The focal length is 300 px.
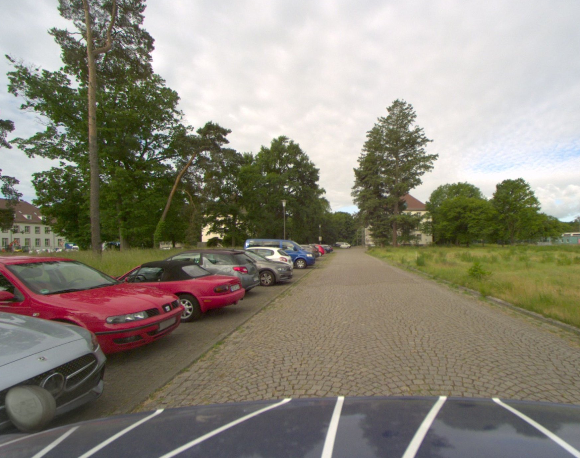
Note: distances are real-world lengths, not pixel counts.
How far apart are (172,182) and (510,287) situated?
53910 millimetres

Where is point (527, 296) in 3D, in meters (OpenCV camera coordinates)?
(6.60, 1.85, 7.27)

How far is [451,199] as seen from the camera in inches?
2435

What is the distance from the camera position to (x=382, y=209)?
57.7 meters

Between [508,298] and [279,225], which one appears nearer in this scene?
[508,298]

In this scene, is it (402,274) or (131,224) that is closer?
(402,274)

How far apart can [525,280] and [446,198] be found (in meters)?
70.4

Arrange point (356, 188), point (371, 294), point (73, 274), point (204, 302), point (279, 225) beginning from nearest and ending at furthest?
point (73, 274) < point (204, 302) < point (371, 294) < point (356, 188) < point (279, 225)

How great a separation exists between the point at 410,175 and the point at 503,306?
167ft

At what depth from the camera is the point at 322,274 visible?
16.4m

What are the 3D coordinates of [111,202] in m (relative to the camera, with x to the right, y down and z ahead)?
(-22.70, -3.21, 44.60)

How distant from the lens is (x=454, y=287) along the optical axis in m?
9.92

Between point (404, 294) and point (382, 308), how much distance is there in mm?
2222

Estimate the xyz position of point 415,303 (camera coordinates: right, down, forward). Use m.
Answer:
(3.49, 2.05, 7.78)

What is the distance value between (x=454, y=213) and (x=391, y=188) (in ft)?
46.3

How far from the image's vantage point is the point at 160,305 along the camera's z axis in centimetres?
528

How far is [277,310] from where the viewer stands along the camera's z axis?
27.0ft

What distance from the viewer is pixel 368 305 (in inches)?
303

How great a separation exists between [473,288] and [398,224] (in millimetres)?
48894

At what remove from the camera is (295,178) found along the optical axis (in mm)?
72169

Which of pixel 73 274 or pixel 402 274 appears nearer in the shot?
pixel 73 274

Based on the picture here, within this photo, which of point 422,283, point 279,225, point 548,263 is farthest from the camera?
point 279,225

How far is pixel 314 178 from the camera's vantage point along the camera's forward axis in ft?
232
